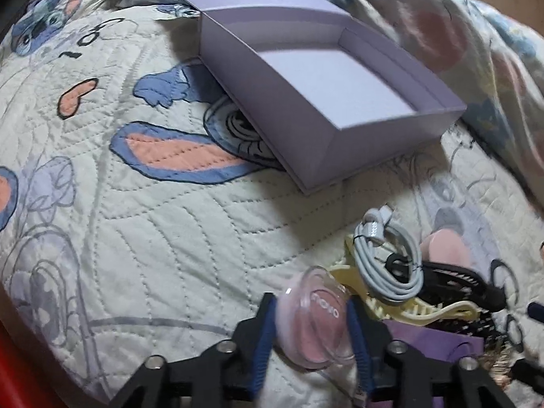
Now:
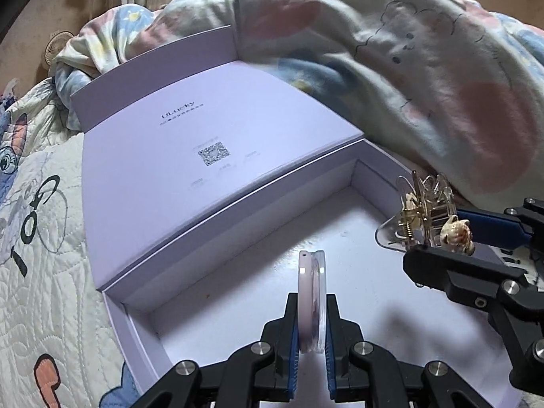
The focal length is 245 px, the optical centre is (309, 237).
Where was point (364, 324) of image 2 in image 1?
[339, 79]
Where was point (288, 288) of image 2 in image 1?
[297, 57]
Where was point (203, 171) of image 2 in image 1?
[268, 0]
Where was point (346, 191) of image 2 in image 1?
[335, 44]
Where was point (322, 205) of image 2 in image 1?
[320, 43]
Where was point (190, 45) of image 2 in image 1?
out of view
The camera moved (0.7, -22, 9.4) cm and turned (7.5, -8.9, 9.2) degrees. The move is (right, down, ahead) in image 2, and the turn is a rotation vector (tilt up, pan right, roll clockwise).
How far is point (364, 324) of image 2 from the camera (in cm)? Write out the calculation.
Same point in image 1: (339, 79)
Lens distortion: too large to triangulate
Depth by eye: about 16.3 cm
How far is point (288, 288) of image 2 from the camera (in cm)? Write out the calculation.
Same point in image 1: (297, 57)
Lens distortion: too large to triangulate
Depth by eye: about 17.2 cm
